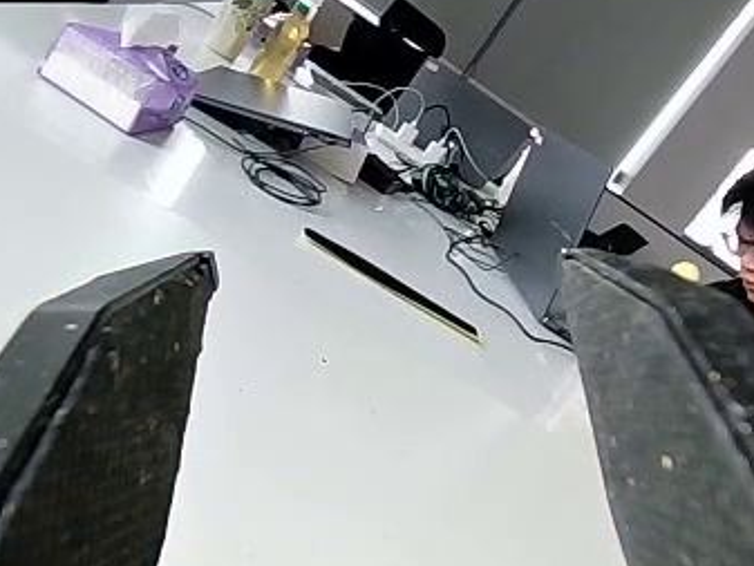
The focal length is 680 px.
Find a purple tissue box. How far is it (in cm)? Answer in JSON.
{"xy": [139, 90], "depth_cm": 59.2}
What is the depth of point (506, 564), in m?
0.388
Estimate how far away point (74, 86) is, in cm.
59.3
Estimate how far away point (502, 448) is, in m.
0.514
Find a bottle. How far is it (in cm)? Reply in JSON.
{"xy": [280, 57], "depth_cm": 117.7}
